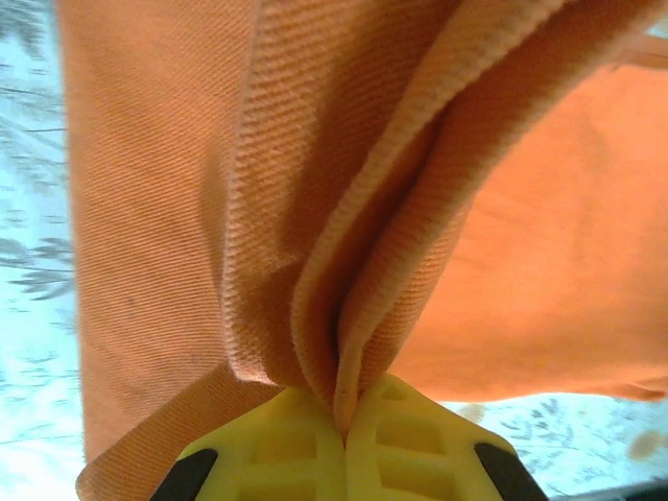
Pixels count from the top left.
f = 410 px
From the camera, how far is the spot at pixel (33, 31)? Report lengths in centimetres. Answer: About 18.4 cm.
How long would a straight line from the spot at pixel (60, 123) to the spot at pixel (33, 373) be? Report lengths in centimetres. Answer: About 14.4 cm.
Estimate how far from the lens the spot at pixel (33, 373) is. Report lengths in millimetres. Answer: About 234 mm.
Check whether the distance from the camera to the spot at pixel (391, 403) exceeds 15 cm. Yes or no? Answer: No.
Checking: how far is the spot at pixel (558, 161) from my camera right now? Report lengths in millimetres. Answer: About 271 mm.
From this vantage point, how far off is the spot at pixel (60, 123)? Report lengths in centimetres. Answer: About 19.8 cm.
